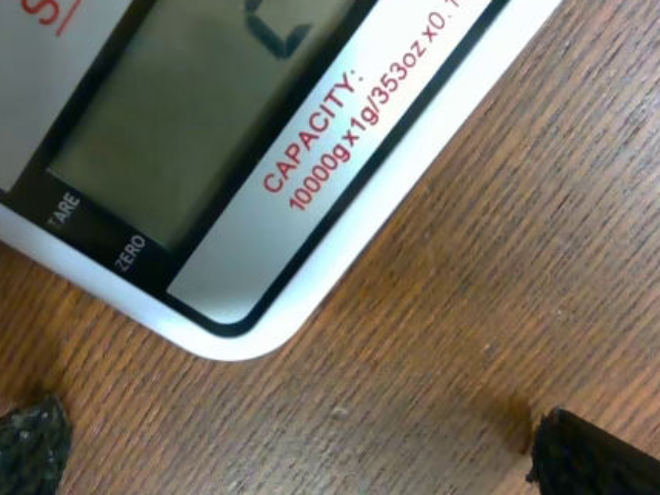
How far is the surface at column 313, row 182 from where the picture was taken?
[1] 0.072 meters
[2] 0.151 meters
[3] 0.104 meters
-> 1
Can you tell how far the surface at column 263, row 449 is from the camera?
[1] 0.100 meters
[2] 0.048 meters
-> 1
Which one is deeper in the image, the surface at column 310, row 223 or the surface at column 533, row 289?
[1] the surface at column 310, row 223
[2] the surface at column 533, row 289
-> 2
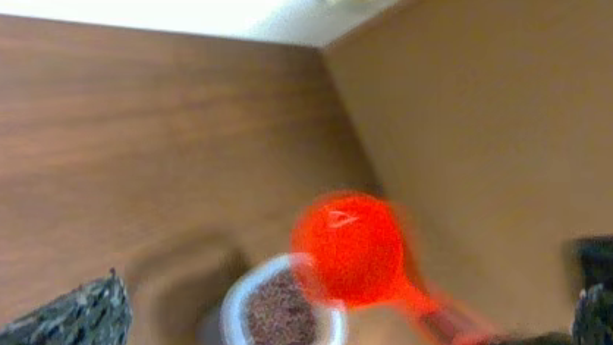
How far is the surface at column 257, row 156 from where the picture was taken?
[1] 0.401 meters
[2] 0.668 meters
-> 2
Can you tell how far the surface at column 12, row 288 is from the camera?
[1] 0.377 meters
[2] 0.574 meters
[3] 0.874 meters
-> 1
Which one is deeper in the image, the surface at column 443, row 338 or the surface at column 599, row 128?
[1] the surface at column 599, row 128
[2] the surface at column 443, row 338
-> 1
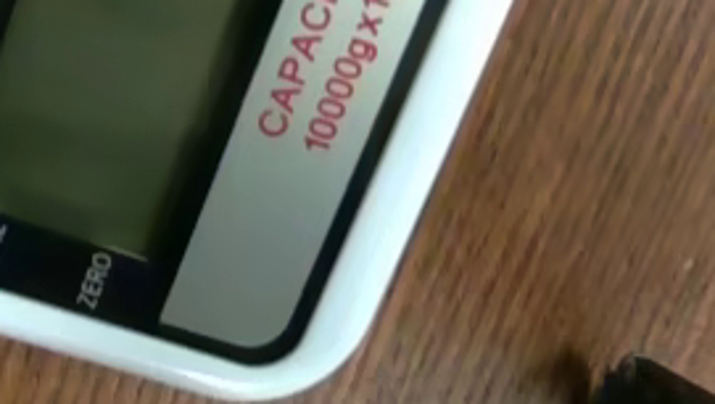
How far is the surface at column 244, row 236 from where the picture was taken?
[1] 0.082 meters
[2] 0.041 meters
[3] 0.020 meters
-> 1
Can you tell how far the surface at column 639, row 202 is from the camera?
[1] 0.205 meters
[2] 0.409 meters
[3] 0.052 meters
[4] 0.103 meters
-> 4
